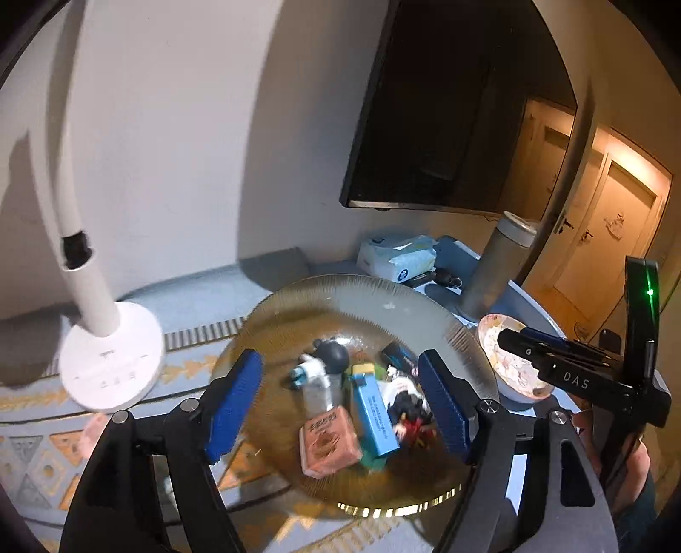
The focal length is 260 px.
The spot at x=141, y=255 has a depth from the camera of 0.273 metres.
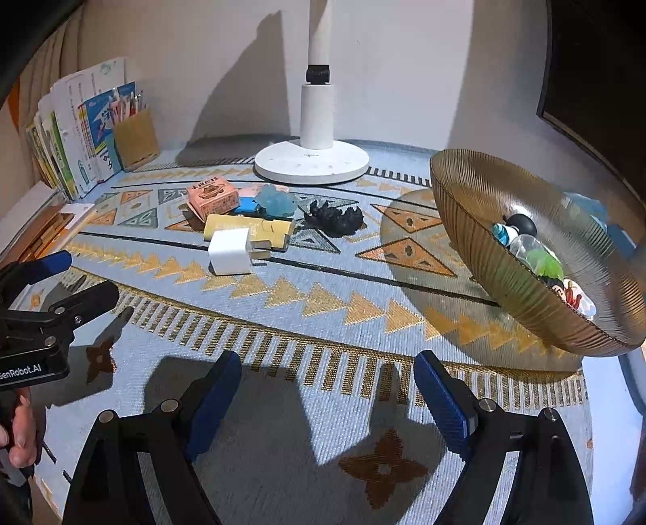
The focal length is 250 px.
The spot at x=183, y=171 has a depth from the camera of 0.325 metres.
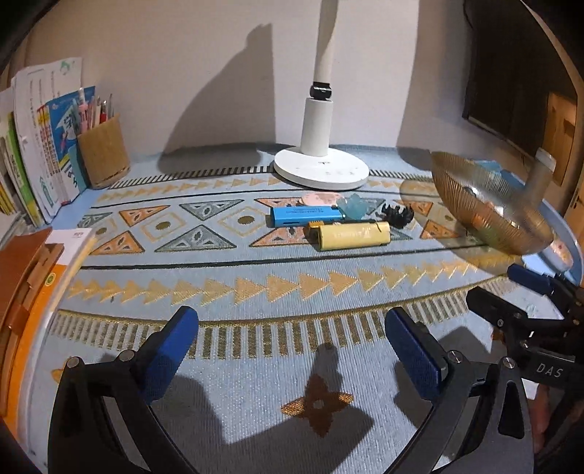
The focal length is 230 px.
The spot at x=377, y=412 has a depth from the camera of 0.105 metres.
